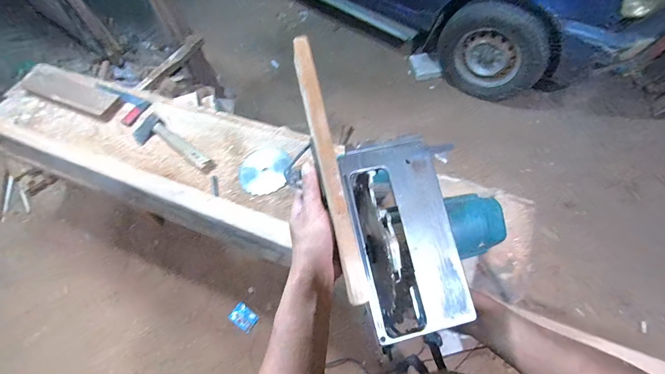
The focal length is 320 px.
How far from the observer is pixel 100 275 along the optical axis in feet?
5.156

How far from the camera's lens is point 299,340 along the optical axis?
0.336 metres

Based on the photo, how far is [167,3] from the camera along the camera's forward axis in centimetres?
157.9

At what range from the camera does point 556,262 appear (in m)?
1.508

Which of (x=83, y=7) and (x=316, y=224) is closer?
(x=316, y=224)

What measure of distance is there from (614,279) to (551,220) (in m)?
0.385

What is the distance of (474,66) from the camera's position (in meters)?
2.070

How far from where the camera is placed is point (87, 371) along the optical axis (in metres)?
1.376

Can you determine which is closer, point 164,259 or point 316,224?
point 316,224

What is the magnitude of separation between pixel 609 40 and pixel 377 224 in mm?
1876

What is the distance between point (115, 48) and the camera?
2204 mm

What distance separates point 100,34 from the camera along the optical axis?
2118 millimetres

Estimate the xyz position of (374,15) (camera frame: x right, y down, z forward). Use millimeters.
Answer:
(310, -1265, 2380)

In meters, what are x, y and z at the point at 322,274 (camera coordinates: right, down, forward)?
(-0.011, 0.099, 0.363)

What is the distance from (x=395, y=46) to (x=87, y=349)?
8.398ft

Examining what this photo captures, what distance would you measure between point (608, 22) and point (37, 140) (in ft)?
7.996

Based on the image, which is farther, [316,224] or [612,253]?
[612,253]

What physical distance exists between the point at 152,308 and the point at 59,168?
2.345ft

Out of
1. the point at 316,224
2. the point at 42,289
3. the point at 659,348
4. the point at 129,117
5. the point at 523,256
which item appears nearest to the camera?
the point at 316,224

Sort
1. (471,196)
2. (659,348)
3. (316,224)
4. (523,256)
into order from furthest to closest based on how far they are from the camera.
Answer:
(659,348) → (523,256) → (471,196) → (316,224)

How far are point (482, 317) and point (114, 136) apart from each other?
1.295 m

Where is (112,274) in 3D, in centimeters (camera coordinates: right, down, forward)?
(-107.6, 42.5, 157.6)

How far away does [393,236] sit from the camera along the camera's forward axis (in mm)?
431
